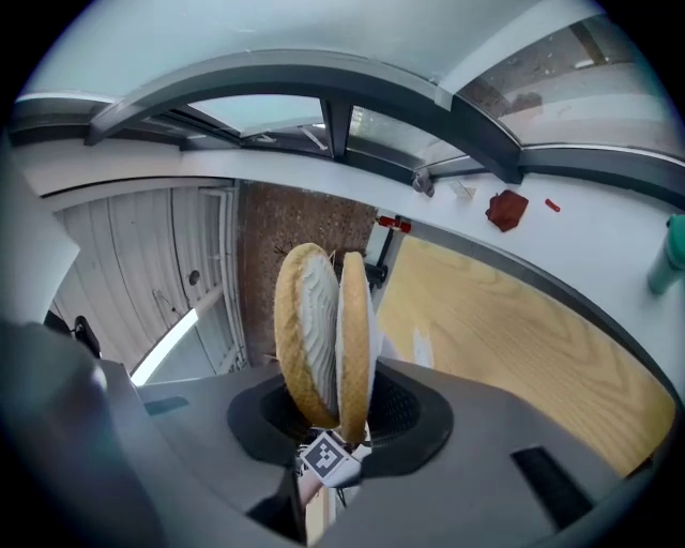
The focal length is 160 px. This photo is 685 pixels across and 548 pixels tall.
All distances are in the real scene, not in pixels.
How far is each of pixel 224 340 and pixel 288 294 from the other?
4317 millimetres

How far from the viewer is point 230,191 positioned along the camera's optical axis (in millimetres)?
1864

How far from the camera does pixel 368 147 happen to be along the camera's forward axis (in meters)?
1.023

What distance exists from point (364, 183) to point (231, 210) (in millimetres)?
2038

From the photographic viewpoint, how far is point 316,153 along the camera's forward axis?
103.9cm

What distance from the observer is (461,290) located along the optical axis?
0.754ft

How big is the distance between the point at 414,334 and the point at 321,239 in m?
2.339

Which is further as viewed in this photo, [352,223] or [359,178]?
[352,223]

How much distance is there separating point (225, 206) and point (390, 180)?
212.7 cm

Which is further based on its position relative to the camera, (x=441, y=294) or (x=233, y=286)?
(x=233, y=286)

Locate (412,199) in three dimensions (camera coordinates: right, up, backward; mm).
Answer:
(549, 606, -1170)

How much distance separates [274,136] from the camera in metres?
0.952

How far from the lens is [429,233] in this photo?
1472mm

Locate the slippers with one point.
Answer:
(320, 321)

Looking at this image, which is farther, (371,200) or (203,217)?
(203,217)

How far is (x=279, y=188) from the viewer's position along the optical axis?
213.8cm

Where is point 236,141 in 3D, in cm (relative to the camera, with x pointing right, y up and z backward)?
(-82.8, 102.6, -89.4)

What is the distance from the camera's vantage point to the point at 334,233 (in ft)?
8.101
